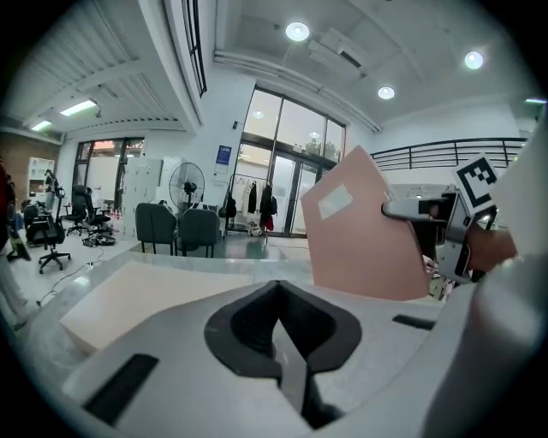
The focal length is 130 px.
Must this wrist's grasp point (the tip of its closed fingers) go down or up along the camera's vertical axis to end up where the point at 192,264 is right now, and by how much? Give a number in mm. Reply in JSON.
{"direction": "down", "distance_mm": 117}

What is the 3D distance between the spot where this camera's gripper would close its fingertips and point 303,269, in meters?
0.448

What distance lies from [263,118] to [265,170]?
155.9 centimetres

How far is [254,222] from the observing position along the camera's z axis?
3.187 metres

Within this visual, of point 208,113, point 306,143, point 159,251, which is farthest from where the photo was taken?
point 306,143

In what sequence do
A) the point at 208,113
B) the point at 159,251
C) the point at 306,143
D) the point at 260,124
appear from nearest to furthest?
the point at 159,251
the point at 208,113
the point at 260,124
the point at 306,143

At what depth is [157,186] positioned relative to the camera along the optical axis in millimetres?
2098

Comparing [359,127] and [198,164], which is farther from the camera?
[359,127]

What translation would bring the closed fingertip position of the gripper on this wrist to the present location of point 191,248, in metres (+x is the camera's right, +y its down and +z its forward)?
(-1.457, 0.505, 1.868)

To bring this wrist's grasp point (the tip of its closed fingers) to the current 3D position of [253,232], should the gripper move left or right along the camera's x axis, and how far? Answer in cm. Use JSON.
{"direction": "left", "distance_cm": 51.9}

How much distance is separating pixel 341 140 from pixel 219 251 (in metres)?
5.294

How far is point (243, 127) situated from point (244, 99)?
878mm

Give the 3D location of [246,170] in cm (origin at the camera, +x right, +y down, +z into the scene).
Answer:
(-76.2, -120.7, 325.5)

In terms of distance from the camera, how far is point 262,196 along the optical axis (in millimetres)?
2965

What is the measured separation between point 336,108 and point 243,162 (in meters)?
3.741

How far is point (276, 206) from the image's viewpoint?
3.152 meters

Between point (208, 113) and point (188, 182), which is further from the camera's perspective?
point (208, 113)

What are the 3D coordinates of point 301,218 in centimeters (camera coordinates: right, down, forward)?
(84.5, 7.0, 403.7)

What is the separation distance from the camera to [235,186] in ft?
10.014

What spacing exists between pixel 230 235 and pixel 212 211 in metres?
2.096

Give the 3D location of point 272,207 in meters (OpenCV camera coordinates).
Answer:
(-0.058, -0.216, 3.100)

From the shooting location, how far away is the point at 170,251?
118.1cm

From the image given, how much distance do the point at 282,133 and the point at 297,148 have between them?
62.7 cm

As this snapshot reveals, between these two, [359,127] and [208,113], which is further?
[359,127]

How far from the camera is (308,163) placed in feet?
12.554

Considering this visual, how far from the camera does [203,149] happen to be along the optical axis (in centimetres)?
259.4

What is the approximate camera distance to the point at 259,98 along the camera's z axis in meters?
3.019
